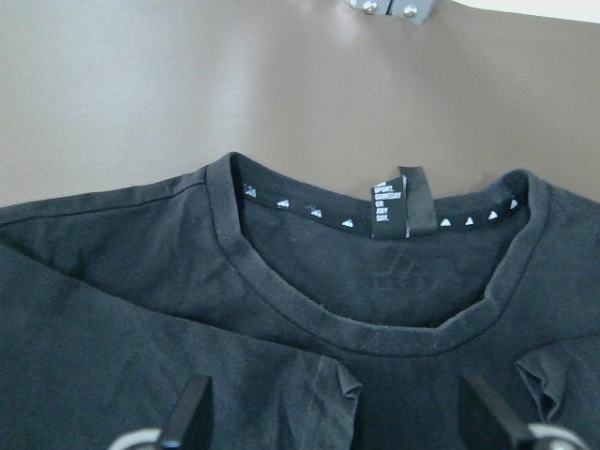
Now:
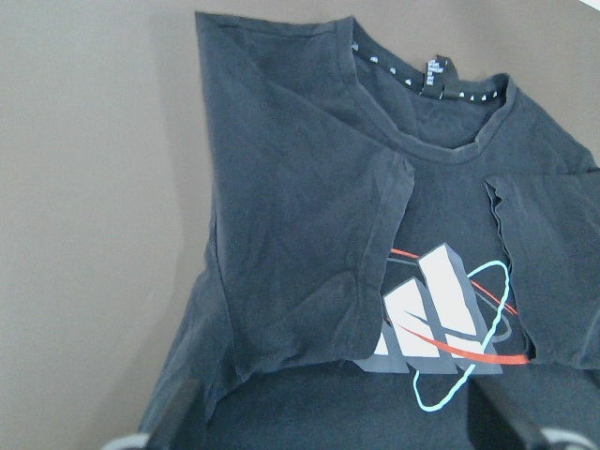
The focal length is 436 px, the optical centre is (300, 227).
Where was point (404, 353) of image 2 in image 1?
out of view
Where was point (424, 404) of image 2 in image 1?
out of view
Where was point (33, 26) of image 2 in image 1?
out of view
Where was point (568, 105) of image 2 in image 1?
out of view
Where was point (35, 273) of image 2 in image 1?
out of view
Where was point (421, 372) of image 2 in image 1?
out of view
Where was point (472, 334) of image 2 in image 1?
out of view
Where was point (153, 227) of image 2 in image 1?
out of view
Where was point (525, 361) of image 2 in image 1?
out of view
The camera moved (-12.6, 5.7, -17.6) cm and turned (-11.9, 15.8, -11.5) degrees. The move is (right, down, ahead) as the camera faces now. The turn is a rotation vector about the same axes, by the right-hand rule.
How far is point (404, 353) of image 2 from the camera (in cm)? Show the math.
In image 1: out of view, so can't triangulate
Estimated depth ≈ 33.1 cm
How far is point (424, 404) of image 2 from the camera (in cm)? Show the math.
In image 1: out of view, so can't triangulate
Estimated depth ≈ 33.0 cm
